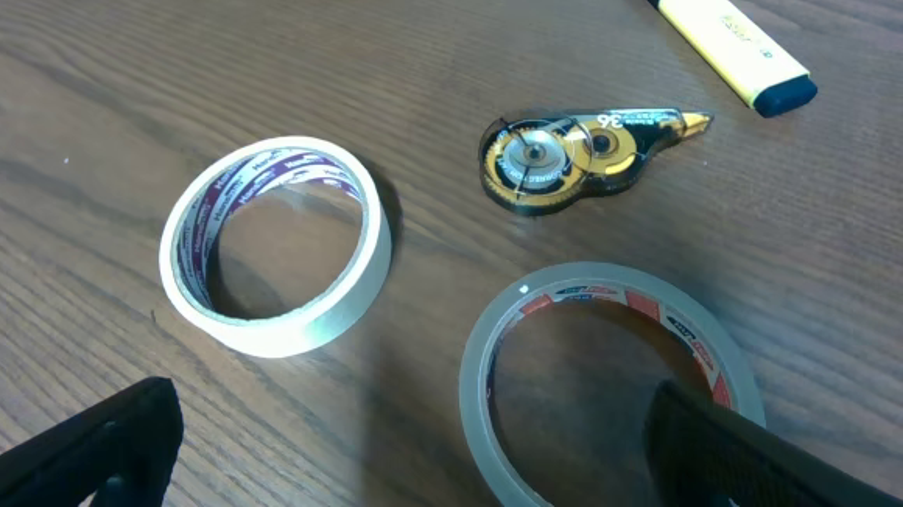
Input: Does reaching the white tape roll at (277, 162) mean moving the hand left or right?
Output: It's left for the white tape roll at (277, 162).
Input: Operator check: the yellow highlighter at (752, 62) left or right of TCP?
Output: Right, as far as I can tell.
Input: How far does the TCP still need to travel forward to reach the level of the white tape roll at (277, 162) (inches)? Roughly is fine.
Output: Still 6 in.
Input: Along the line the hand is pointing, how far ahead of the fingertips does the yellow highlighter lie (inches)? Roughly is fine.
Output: 6 in from the fingertips.
